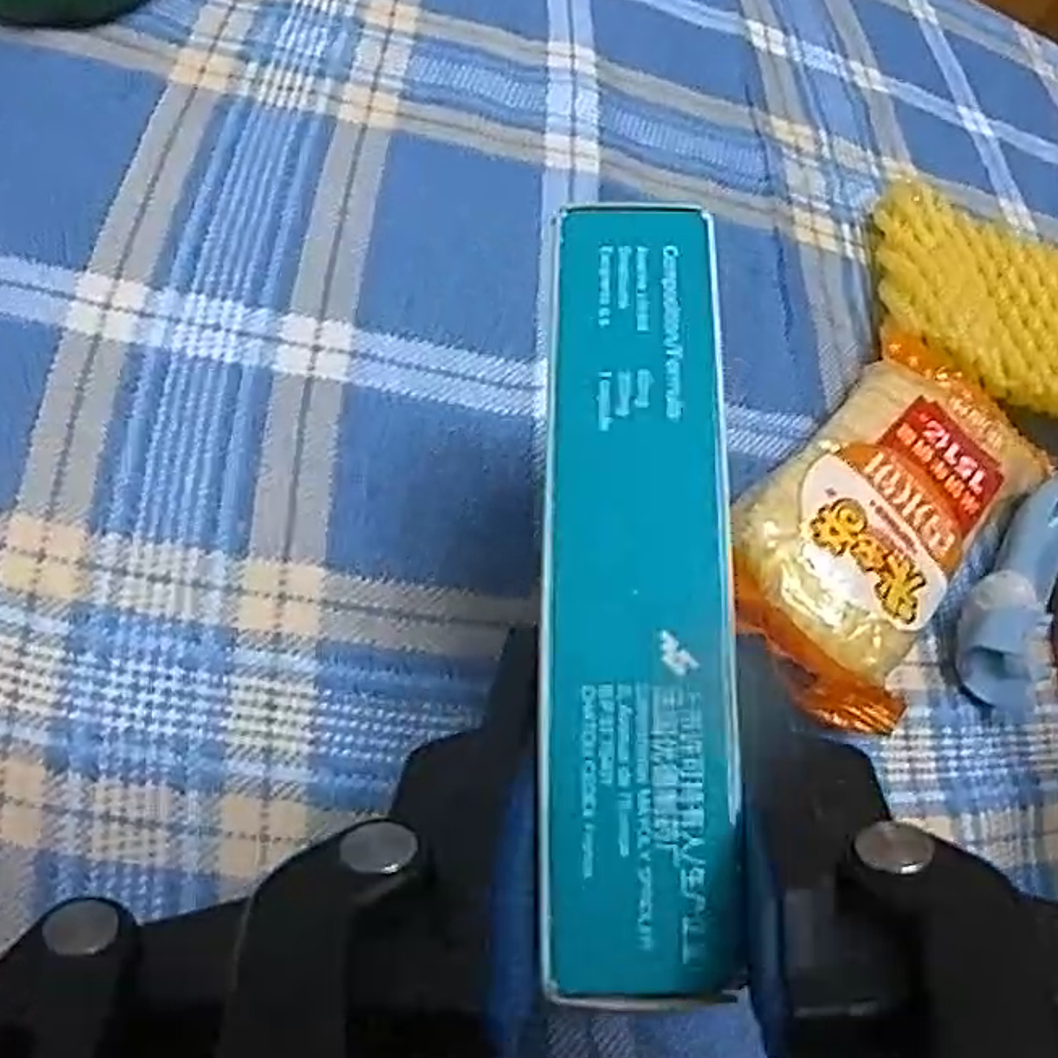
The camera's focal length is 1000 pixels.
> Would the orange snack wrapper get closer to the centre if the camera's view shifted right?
Yes
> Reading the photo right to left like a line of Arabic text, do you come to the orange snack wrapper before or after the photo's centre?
Before
